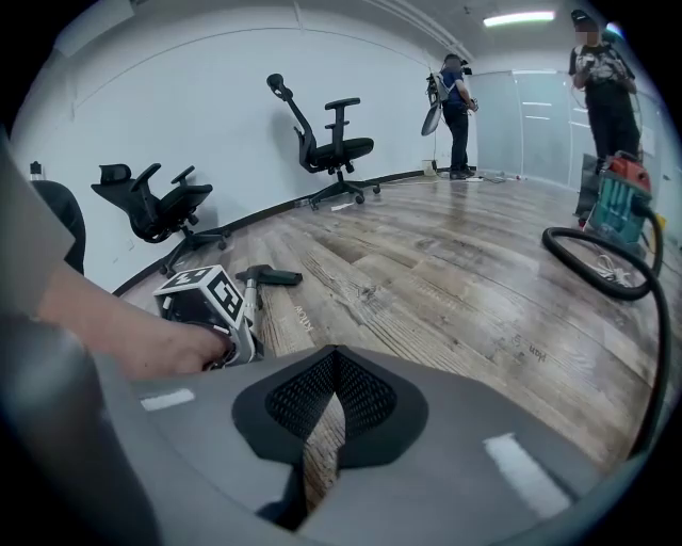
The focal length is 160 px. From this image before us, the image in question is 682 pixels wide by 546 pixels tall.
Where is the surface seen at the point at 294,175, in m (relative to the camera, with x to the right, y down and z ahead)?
(-0.457, -0.940, 1.523)

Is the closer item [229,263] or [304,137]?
[229,263]

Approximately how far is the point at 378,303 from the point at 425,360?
14.5 cm

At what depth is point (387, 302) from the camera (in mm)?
323

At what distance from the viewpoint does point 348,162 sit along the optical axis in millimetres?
1211

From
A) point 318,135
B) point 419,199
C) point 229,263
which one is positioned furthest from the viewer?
point 318,135

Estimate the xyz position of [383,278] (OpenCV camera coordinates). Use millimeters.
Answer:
(110, 32, 389)

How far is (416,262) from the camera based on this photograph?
0.415m

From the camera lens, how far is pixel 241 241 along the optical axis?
1006 millimetres

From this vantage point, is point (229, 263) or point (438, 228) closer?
point (438, 228)

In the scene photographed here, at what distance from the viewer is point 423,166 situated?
7.182 feet

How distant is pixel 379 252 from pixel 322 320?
0.955 feet

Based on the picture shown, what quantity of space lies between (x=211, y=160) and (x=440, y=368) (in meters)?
1.923

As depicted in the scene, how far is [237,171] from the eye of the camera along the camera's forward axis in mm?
1239

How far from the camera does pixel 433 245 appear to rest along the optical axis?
46.8 cm

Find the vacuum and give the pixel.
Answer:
[618, 203]

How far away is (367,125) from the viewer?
1.632 metres

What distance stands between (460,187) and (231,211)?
220.6 centimetres
